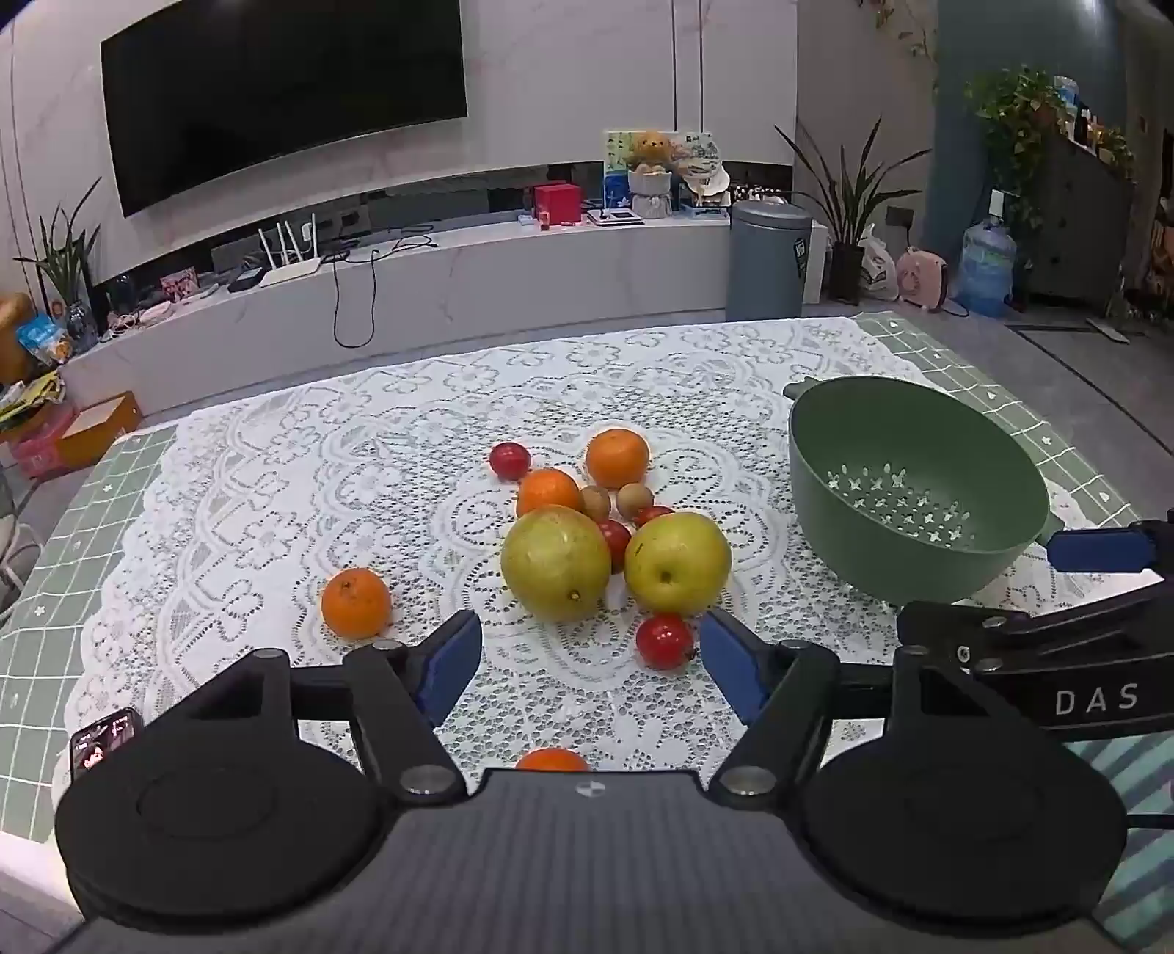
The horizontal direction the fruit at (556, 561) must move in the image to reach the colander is right.
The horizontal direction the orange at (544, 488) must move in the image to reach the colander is right.
